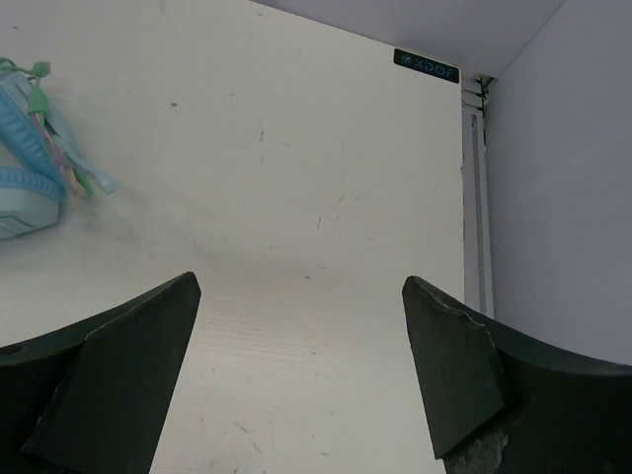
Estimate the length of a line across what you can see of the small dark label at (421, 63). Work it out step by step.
Actual size ≈ 10.8 cm
Edges: (394, 55), (459, 76)
Size in pixels = √((459 − 394)² + (76 − 55)²) = 68 px
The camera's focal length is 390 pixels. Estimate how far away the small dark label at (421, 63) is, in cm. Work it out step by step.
Distance = focal length × actual size ÷ size in pixels = 390 × 10.8 ÷ 68 = 61.9 cm
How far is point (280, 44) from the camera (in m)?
0.54
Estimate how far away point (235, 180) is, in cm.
44.9
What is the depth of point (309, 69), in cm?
53.6
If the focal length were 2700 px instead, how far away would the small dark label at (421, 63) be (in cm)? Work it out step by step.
Distance = focal length × actual size ÷ size in pixels = 2700 × 10.8 ÷ 68 = 428.8 cm
